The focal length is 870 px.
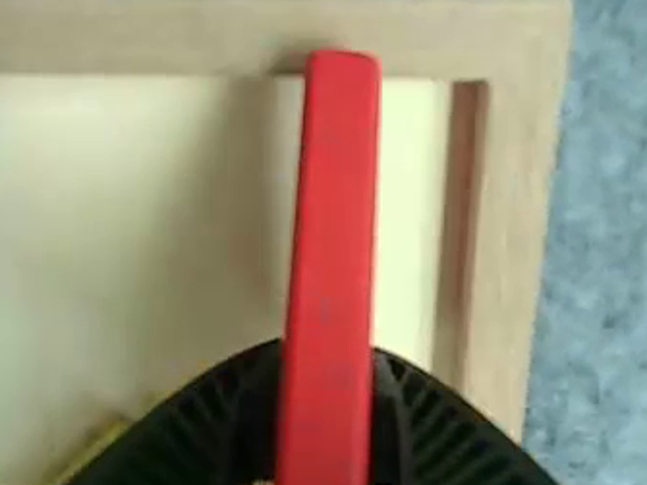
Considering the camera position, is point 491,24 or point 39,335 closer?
point 491,24

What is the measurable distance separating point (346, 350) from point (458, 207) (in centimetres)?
3.4

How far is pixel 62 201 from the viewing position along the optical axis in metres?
0.119

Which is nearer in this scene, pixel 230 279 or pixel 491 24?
pixel 491 24

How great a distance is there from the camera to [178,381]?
131 mm

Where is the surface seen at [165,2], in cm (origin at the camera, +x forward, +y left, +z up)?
(10.2, 1.9, 2.8)

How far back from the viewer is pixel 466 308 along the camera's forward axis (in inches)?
4.75

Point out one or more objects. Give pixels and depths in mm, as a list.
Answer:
- wooden tray (518, 184): 112 mm

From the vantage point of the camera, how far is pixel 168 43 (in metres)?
0.105

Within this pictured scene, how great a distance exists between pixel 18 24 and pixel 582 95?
2.83 inches

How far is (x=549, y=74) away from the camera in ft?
0.348

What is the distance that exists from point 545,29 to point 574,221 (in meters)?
0.031

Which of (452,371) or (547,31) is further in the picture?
(452,371)

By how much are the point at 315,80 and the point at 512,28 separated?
0.025m

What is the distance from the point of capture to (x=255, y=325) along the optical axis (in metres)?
0.127

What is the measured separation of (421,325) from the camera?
0.127 m

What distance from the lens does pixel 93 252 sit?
0.123m

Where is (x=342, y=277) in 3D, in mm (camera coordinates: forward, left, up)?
(95, -2, -4)
